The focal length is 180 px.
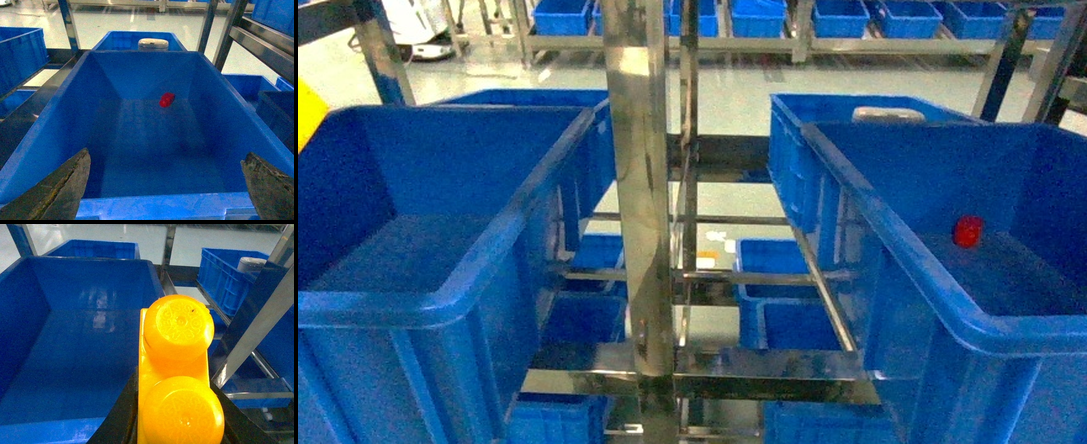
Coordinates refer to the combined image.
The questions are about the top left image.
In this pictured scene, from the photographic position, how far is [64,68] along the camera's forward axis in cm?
80.6

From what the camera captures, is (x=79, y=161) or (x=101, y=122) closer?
(x=79, y=161)

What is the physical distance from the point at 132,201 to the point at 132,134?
1.103 feet

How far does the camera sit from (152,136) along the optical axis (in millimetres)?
514

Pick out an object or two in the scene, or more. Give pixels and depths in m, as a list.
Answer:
- red block [167,99]: 0.617 m

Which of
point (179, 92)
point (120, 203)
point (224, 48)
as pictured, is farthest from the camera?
point (224, 48)

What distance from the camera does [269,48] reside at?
23.66 inches

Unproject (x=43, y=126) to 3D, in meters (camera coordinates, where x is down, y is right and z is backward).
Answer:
(0.018, -0.157, -0.269)

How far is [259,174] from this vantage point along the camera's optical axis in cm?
8.6

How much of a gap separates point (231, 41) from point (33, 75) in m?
0.980

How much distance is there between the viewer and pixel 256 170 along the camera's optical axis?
8.8 centimetres

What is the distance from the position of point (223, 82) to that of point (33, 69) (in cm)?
85.5

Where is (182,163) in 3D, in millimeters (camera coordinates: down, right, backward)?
(120, 77, -441)

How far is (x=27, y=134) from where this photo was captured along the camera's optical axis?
0.826ft

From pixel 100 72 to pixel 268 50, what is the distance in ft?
1.818

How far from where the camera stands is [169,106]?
632 mm

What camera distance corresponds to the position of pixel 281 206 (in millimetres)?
74

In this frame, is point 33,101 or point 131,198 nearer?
point 131,198
